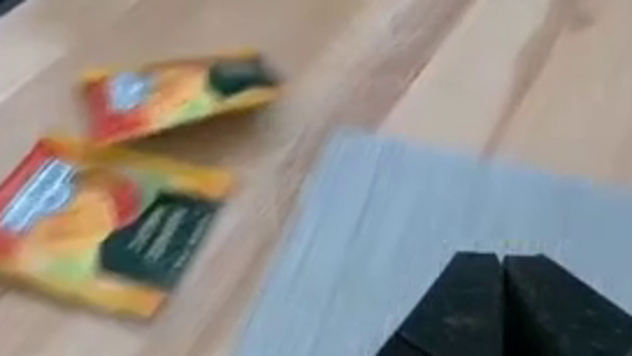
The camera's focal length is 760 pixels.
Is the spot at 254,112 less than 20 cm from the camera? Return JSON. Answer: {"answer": false}
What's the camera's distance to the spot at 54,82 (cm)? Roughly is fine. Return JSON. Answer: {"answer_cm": 33}
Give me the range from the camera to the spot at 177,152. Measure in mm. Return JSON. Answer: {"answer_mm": 302}
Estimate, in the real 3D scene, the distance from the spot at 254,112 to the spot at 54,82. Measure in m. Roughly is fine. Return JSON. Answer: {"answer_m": 0.09}
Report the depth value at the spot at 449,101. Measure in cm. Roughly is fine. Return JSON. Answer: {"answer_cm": 32}
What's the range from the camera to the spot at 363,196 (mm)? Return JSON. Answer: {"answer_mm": 285}
